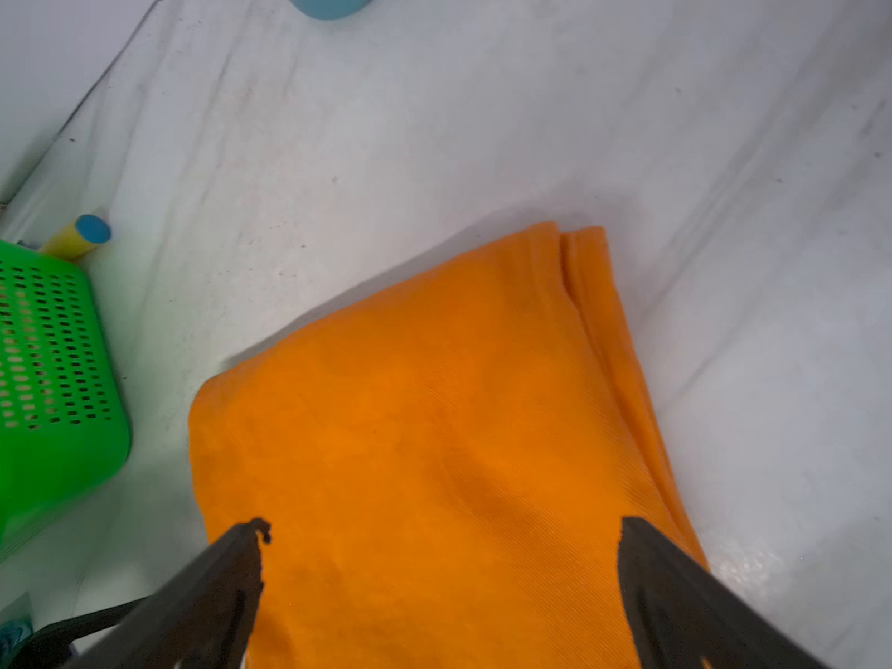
Query: Range to the cloth at (439, 437) (centimetres)? Roughly is fine.
Result: approx. 19 cm
Query: Are you pointing at the cloth at (439, 437) closely enough that the miss is under 5.1 cm? Yes or no?
Result: yes
